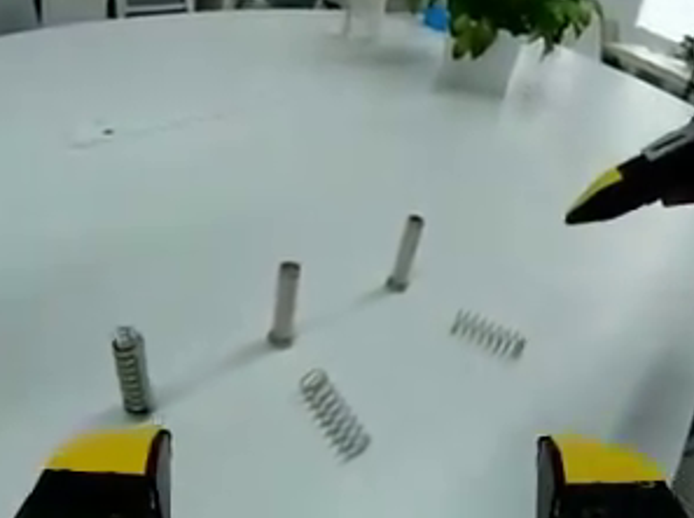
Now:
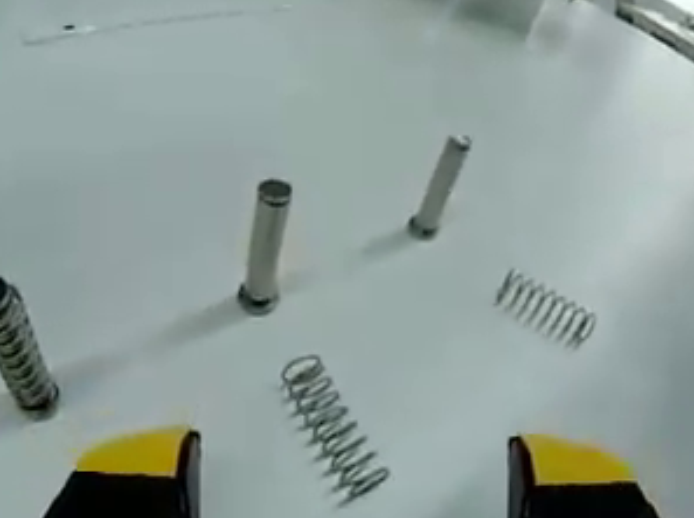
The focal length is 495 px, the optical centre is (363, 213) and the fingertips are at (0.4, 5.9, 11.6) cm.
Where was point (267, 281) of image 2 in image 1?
[288, 327]
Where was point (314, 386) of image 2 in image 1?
[322, 390]
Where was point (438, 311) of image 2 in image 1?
[408, 341]
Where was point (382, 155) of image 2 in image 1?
[368, 228]
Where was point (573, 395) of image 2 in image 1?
[508, 394]
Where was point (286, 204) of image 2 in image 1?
[297, 276]
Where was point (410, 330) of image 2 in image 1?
[387, 354]
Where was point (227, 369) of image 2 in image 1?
[263, 385]
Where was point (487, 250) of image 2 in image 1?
[448, 296]
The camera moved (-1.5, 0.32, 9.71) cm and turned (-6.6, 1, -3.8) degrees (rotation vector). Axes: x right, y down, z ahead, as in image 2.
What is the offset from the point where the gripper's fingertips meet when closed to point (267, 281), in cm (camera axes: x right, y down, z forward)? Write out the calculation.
In image 1: (288, 327)
Lens distortion: too large to triangulate
Estimated depth ≈ 18.7 cm
Right of the camera = (x − centre x) × depth ÷ focal length = (267 − 363) × 18.7 ÷ 495 = -3.6 cm
Down from the camera = (y − centre y) × depth ÷ focal length = (281 − 213) × 18.7 ÷ 495 = 2.6 cm
From the fingertips = (right, down, depth) − fingertips = (-3.6, 2.6, 18.7) − (0.4, 5.9, 11.6) = (-4.0, -3.3, 7.1) cm
Between the fingers? no
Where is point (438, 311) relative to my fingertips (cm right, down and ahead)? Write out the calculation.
In image 1: (408, 341)
Lens distortion: small
With the camera's turn undone = (408, 341) rotated by (6.6, -1, 3.8) degrees = (392, 284)
Disparity in x = 392 − 438 = -46 px
Pixels from centre = 392 − 363 = 29 px
Depth = (focal length × move right − pixels from centre × move ahead) ÷ disparity = (495 × (-1.5) − 29 × 9.71) ÷ (-46) = (-742.5 − 281.59) ÷ (-46) = -1024.09 ÷ (-46) = 22.3 cm
Right of the camera = (x − centre x) × depth ÷ focal length = (438 − 363) × 22.3 ÷ 495 = 3.4 cm
Down from the camera = (y − centre y) × depth ÷ focal length = (311 − 213) × 22.3 ÷ 495 = 4.4 cm
From the fingertips = (right, down, depth) − fingertips = (3.4, 4.4, 22.3) − (0.4, 5.9, 11.6) = (3.0, -1.5, 10.7) cm
Between the fingers? no
